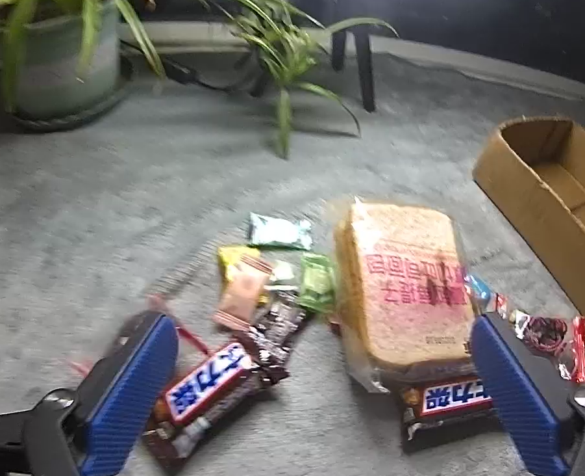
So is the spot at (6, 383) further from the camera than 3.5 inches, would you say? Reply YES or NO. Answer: YES
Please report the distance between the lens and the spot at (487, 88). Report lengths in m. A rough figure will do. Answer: 0.45 meters
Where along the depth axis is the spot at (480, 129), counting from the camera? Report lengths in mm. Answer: 383 millimeters
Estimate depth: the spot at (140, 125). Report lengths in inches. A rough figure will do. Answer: 14 inches
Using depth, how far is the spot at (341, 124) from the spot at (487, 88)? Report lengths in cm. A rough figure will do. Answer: 25 centimeters
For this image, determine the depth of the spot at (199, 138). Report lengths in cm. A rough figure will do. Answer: 34 centimeters
